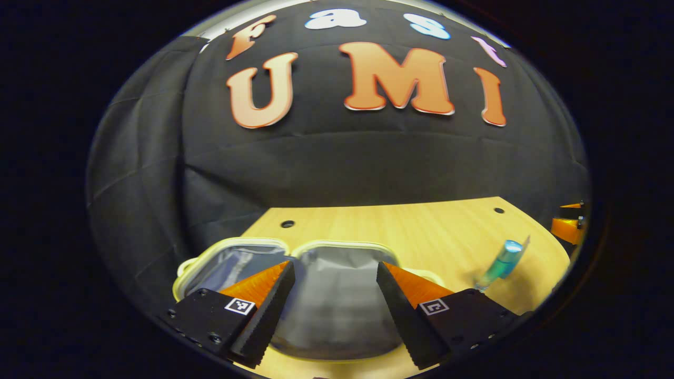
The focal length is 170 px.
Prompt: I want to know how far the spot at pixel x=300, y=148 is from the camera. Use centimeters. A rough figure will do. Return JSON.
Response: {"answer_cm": 56}

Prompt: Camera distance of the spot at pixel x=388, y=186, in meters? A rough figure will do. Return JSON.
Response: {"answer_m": 0.62}

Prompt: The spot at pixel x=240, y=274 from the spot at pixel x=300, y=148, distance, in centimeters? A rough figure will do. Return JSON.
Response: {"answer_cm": 48}

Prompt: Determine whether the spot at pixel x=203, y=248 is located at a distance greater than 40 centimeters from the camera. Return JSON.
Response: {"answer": true}

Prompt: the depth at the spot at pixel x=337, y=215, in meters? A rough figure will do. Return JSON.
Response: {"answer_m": 0.63}

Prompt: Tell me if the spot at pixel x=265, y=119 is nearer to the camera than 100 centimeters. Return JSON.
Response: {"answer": true}

